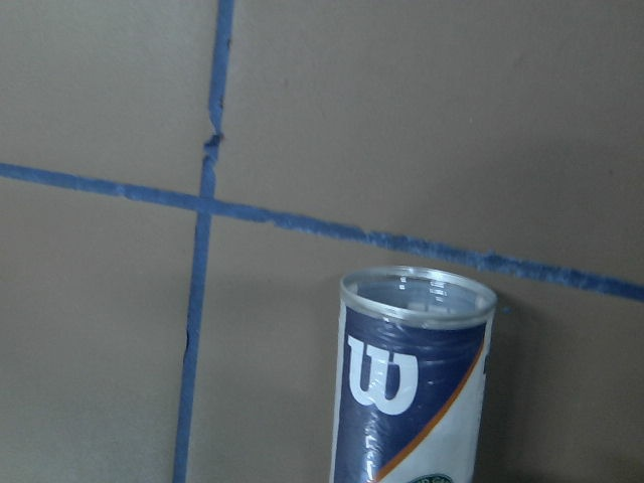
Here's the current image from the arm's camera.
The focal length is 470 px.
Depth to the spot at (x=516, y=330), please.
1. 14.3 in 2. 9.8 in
2. 9.8 in
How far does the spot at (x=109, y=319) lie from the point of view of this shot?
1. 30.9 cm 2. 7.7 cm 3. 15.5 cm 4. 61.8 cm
1. 30.9 cm
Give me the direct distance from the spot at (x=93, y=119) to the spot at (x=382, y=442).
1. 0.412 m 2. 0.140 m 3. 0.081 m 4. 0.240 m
4. 0.240 m
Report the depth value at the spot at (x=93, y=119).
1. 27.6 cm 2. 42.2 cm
1. 27.6 cm
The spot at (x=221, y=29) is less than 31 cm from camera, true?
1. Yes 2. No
1. Yes
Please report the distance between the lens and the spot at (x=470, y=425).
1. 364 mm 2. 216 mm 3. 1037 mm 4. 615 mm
2. 216 mm
